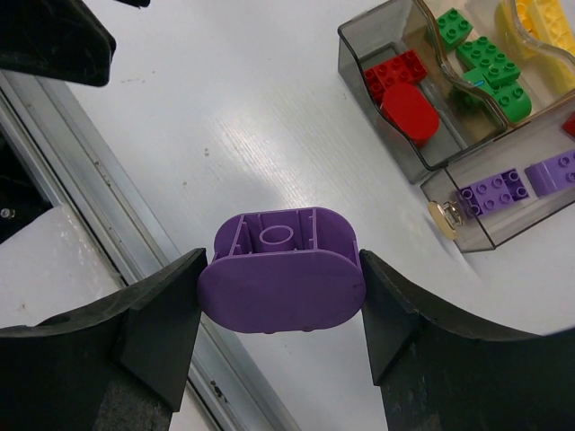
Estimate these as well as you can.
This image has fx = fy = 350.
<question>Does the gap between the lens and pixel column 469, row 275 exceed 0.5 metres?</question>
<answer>No</answer>
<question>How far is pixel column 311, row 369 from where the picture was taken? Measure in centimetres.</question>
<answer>Around 33.3 centimetres</answer>
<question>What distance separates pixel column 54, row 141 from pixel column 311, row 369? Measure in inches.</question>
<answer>Around 14.8 inches</answer>
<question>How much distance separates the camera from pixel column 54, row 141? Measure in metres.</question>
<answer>Around 0.397 metres</answer>
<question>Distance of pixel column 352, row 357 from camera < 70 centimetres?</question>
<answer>Yes</answer>
